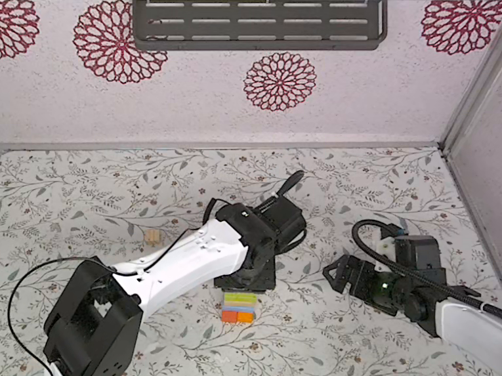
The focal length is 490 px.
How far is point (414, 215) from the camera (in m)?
1.11
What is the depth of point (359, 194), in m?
1.15
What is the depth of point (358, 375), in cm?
87.9
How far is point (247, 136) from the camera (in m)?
1.27
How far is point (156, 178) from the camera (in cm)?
117.7
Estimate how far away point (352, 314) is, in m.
0.95
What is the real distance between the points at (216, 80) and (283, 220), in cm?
53.8
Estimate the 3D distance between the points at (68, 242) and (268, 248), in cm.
54.6
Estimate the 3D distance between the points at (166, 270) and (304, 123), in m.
0.80
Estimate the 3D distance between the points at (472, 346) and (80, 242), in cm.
75.4
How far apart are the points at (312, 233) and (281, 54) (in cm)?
40.8
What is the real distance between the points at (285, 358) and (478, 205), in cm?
65.2
